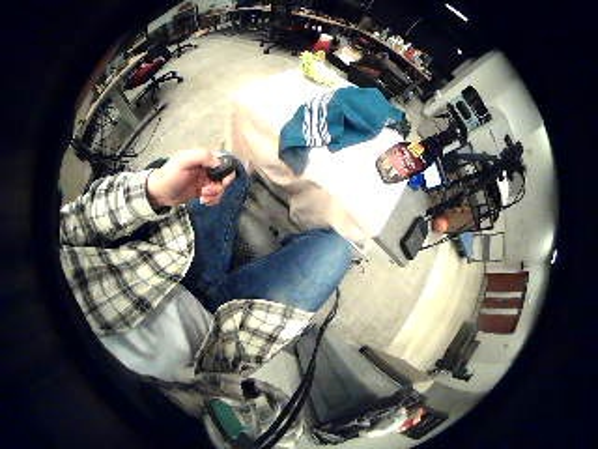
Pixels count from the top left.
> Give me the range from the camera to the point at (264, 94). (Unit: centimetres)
approx. 27.2 centimetres
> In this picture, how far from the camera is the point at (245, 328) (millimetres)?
approx. 187 millimetres
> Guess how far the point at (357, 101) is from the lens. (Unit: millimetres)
approx. 277 millimetres
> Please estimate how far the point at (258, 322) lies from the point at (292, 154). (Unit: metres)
approx. 0.325 metres
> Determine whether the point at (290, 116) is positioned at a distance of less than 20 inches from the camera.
yes
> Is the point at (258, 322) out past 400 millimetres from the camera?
no
